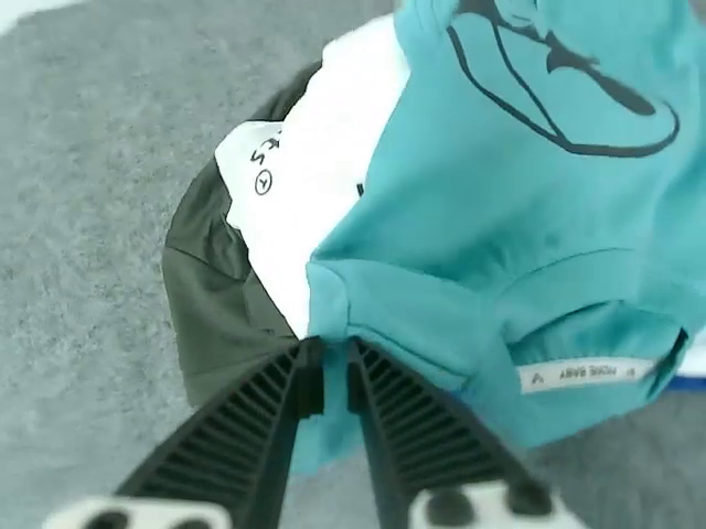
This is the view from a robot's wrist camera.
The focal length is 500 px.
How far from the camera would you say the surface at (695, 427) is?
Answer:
24.7 centimetres
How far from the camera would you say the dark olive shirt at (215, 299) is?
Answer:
30.5 centimetres
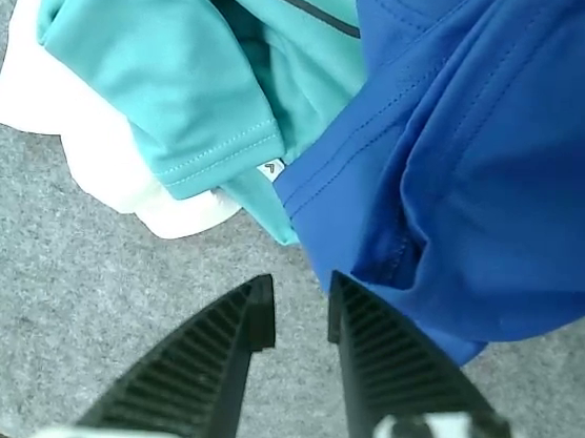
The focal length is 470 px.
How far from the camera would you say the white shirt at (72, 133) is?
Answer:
21.4 centimetres
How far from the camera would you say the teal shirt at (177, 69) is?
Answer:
18.2 centimetres
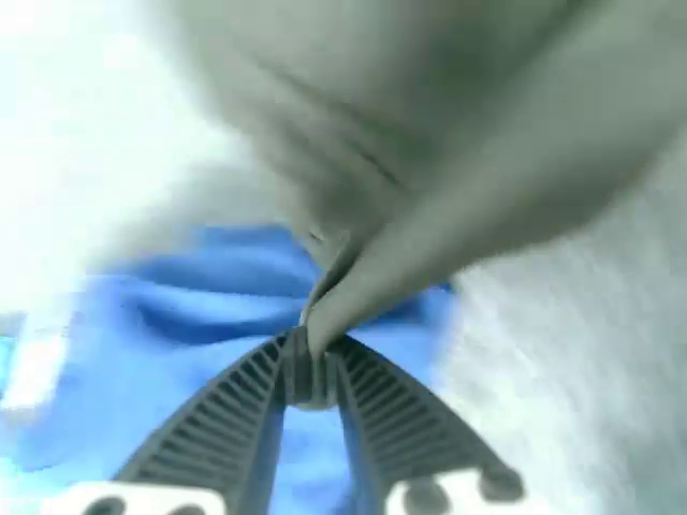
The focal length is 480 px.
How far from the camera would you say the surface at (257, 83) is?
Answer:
20.5 centimetres
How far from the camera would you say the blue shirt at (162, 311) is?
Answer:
21.7 centimetres
